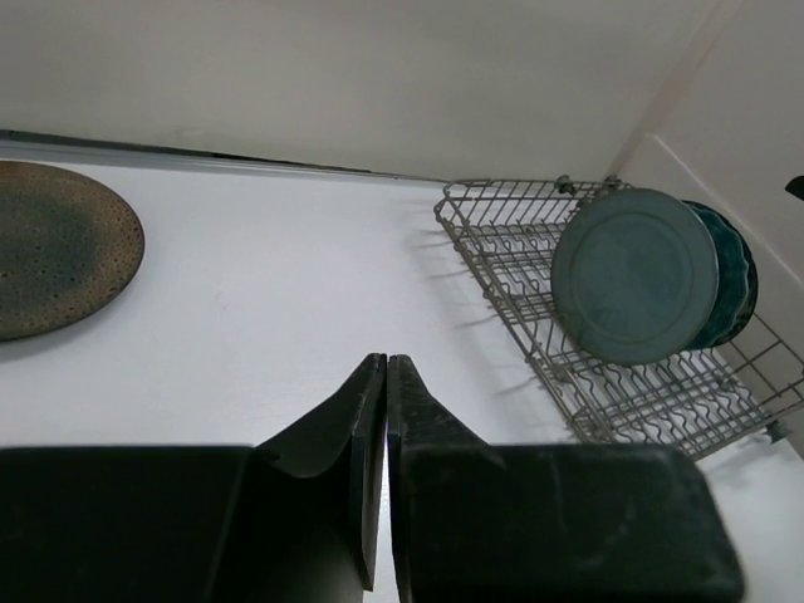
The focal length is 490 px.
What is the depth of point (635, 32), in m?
0.78
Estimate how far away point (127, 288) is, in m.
0.50
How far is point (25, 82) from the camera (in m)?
0.55
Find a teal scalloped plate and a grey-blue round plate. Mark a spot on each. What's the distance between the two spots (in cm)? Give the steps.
Teal scalloped plate: at (735, 270), depth ~ 59.7 cm
Grey-blue round plate: at (636, 274), depth ~ 62.6 cm
Gap in the image plane ~ 11.0 cm
Depth gap = 62.6 - 59.7 = 2.9 cm
Straight-line distance = sqrt(gap in the image plane**2 + depth gap**2) = sqrt(11.0**2 + 2.9**2) = 11.4 cm
